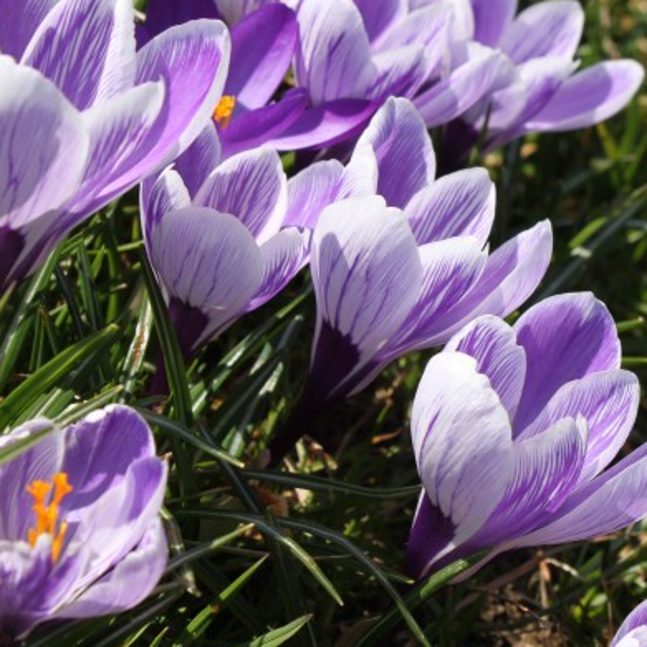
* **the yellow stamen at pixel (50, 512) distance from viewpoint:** 469mm.
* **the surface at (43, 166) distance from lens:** 482mm.
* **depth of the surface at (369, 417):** 687mm.
